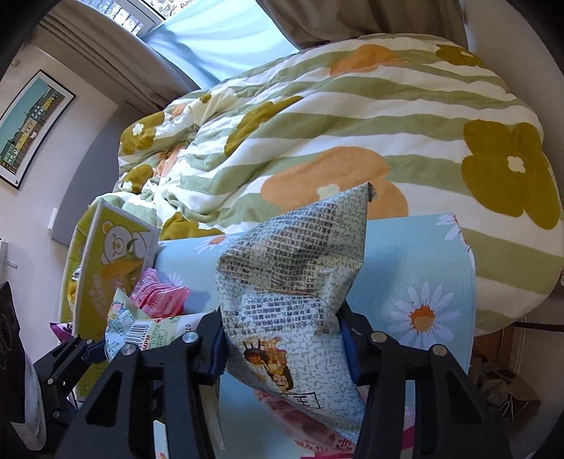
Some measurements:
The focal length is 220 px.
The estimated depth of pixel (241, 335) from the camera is 3.3 inches.
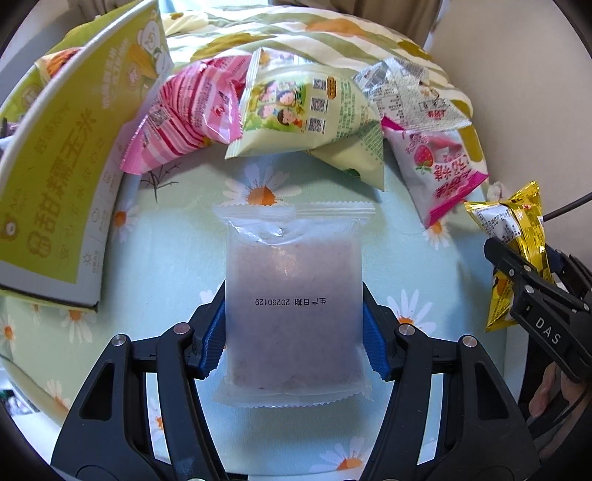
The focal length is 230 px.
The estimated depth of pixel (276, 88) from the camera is 5.0 inches.
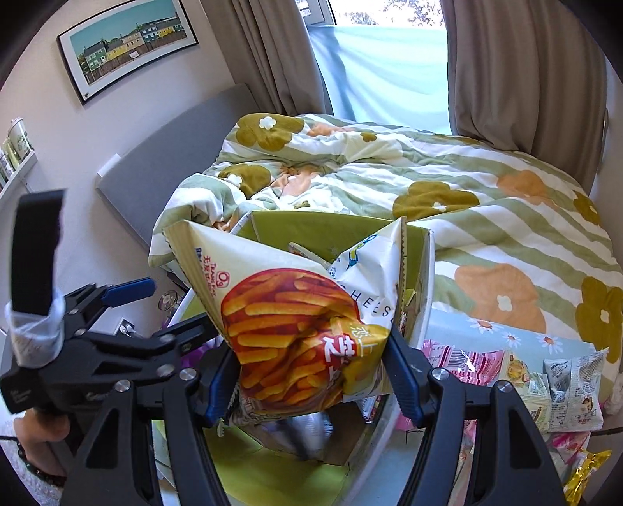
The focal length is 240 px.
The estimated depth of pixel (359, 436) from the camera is 8.9 inches.
